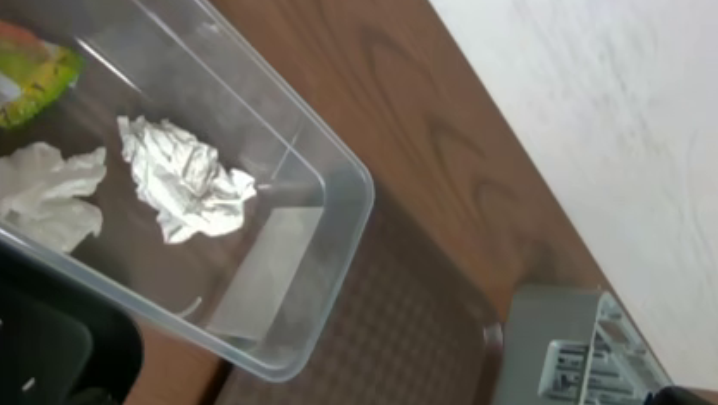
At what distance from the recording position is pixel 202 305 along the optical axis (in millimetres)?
353

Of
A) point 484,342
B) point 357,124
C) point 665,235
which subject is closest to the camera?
point 357,124

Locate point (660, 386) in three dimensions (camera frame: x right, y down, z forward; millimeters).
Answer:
(398, 243, 711)

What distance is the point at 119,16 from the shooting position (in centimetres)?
28.7

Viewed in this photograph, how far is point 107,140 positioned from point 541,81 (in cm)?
44.0

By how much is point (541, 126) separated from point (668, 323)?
479 mm

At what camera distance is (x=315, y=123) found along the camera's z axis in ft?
1.009

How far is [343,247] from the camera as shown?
320mm

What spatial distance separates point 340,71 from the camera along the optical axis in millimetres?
464

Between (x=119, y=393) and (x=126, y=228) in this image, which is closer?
(x=119, y=393)

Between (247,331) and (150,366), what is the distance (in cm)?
6.3

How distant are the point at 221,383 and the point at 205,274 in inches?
2.87

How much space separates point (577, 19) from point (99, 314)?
462 millimetres

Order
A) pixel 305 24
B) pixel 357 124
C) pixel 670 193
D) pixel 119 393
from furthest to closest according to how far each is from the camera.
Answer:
pixel 670 193 → pixel 357 124 → pixel 305 24 → pixel 119 393

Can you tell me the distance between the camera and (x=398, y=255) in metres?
0.496

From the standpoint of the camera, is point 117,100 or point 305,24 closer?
point 117,100

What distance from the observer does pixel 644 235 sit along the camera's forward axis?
0.728 meters

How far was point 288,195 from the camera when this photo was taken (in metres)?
0.366

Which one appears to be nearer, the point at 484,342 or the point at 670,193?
the point at 484,342

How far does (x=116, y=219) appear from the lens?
1.037ft

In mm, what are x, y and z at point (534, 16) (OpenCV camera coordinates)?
(167, -176, 528)

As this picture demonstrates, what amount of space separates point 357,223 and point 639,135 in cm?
41.6

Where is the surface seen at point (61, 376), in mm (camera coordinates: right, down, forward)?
(-156, 92, 295)
